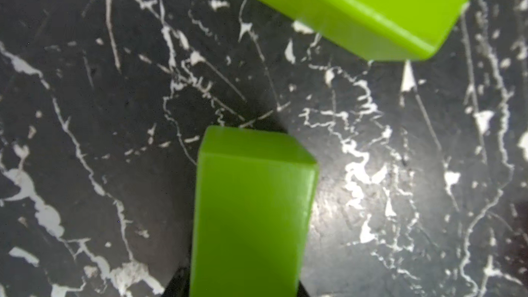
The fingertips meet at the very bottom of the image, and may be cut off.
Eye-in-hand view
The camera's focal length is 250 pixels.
Before approaching the green brick located at (250, 242), how far must I move horizontally and vertically to be lined up? Answer in a sentence. Move 0 cm right and 3 cm up to align with the green brick located at (250, 242).
